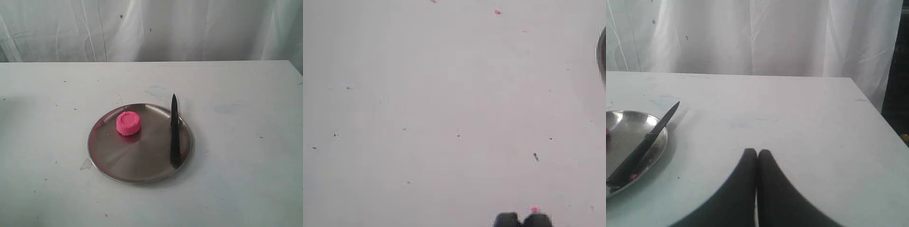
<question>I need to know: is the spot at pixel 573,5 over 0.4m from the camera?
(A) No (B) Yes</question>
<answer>B</answer>
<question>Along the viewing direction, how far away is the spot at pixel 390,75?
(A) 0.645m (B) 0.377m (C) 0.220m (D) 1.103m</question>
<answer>B</answer>
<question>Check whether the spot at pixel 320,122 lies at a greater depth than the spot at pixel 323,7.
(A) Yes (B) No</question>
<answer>B</answer>
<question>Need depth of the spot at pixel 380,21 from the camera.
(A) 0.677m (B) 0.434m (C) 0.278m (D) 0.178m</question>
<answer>B</answer>
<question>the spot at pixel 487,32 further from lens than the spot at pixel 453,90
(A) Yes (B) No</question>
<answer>A</answer>
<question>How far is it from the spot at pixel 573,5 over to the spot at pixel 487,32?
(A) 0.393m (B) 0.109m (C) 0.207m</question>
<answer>B</answer>
